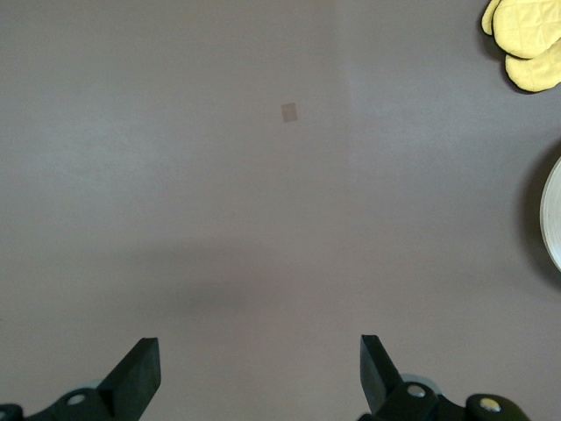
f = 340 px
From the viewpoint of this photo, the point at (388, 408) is 10 centimeters away.
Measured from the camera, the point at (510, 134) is 55 centimeters away.
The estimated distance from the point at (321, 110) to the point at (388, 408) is 52 centimeters.
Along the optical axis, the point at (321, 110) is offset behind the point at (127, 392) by 45 centimeters.
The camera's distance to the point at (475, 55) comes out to 54 centimeters.
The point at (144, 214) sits 61 centimeters from the camera.
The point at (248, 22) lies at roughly 56 centimeters from the camera.
